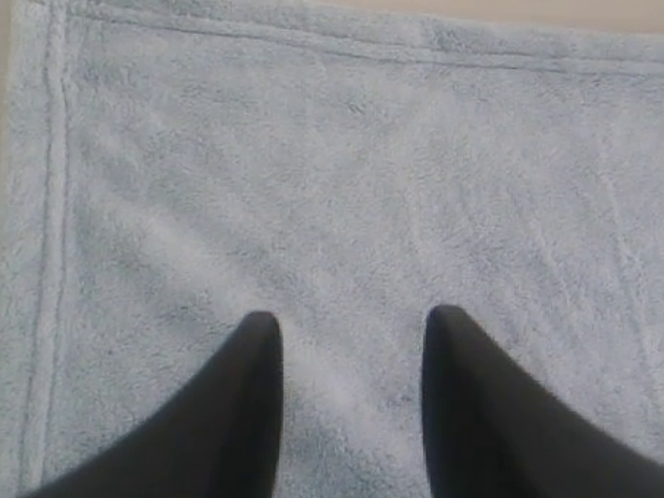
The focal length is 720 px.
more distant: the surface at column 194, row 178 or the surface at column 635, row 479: The surface at column 194, row 178
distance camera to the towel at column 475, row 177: 31 cm
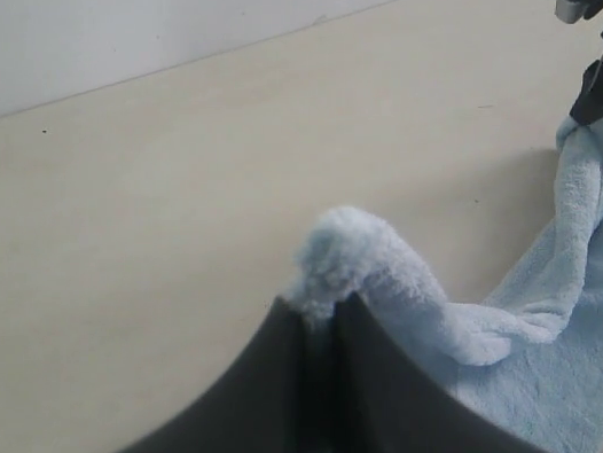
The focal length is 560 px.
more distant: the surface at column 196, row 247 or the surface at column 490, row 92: The surface at column 490, row 92
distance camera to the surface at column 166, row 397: 49 cm
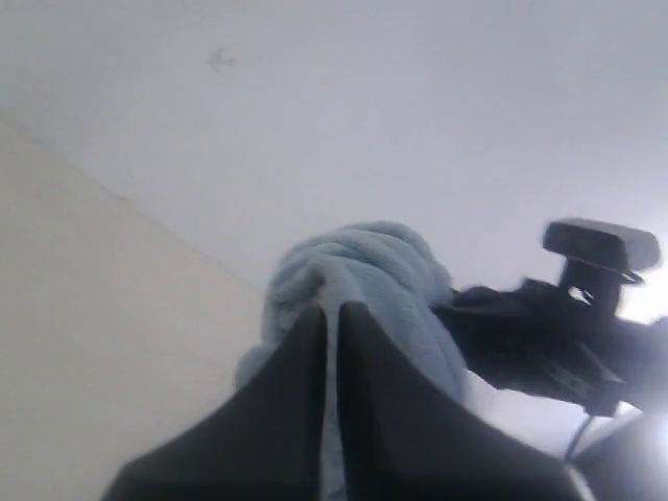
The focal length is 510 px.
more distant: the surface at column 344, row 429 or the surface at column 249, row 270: The surface at column 249, row 270
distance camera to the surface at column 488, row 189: 86 cm
